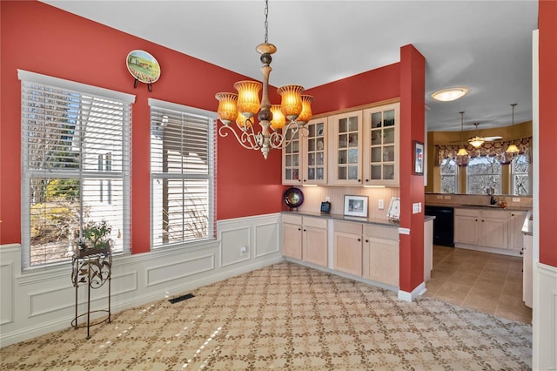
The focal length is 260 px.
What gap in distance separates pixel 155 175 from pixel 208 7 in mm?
1882

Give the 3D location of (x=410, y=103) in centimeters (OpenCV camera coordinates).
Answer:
(154, -96, 307)

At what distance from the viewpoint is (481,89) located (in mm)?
4430

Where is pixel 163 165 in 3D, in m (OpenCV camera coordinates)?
(-1.41, -0.25, 3.21)

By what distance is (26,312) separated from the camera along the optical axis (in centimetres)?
231

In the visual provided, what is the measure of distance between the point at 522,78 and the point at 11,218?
6500 mm

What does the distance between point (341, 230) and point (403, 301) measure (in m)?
1.16

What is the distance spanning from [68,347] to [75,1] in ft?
10.1

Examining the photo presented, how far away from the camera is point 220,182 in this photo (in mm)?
3756

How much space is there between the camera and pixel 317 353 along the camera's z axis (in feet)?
7.04

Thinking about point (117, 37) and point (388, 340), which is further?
point (117, 37)

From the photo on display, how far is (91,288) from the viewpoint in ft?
8.68

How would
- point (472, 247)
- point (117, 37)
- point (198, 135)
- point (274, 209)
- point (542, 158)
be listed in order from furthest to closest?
point (472, 247) → point (274, 209) → point (198, 135) → point (117, 37) → point (542, 158)

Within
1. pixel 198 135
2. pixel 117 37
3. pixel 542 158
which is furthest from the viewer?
pixel 198 135

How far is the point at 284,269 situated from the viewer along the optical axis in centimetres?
421

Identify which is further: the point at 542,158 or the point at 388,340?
the point at 388,340

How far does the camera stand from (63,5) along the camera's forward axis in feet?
8.05

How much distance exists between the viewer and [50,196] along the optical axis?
8.03ft

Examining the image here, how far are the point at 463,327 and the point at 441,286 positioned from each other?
1083 millimetres

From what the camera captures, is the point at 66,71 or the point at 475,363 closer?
the point at 475,363

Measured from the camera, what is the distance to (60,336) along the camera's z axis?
7.77ft

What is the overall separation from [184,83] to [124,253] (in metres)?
2.19

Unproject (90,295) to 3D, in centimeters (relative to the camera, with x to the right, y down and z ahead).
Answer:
(-189, 111, 264)
